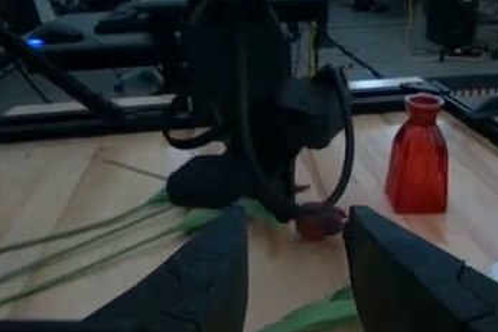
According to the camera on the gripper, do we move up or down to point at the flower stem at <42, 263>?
Go down to aim at the flower stem at <42, 263>.

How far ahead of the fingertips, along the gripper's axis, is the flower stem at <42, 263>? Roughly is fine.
The flower stem at <42, 263>: 254 millimeters.

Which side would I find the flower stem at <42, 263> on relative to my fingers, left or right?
The answer is left.

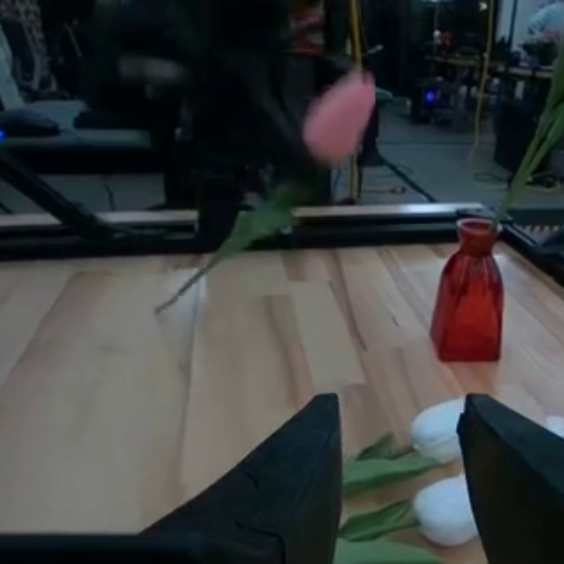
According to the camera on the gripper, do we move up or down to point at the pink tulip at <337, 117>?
Go up to aim at the pink tulip at <337, 117>.

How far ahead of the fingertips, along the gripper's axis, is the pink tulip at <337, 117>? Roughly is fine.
The pink tulip at <337, 117>: 243 millimeters.

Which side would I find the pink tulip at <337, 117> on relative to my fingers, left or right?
The answer is left.

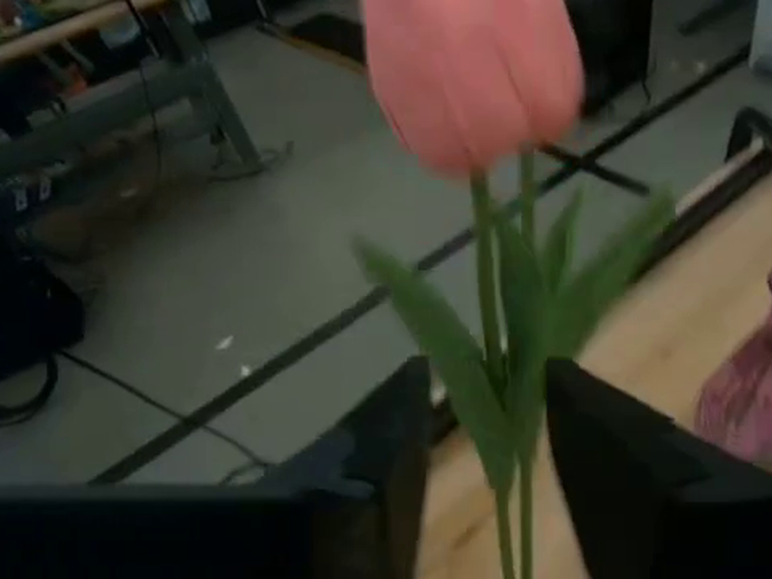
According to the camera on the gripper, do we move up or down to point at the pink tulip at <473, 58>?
Go up to aim at the pink tulip at <473, 58>.

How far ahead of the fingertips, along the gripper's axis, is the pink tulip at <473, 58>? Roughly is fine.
The pink tulip at <473, 58>: 16 millimeters.

